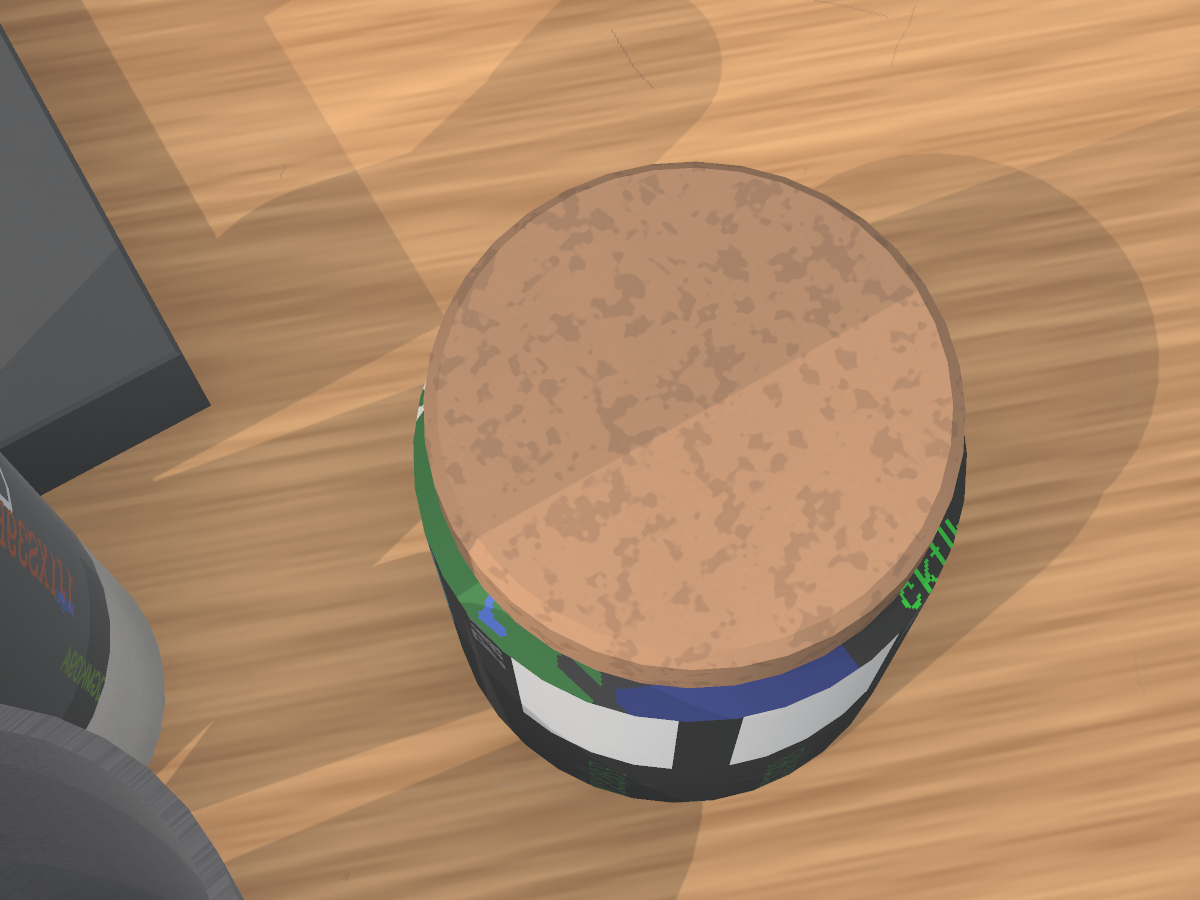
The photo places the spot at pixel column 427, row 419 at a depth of 26.4 centimetres.
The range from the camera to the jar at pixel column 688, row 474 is 25.9 centimetres.
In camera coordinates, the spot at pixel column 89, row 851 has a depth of 28.9 centimetres.
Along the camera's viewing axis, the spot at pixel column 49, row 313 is 34.3 centimetres out.
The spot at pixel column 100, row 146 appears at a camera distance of 38.4 centimetres.
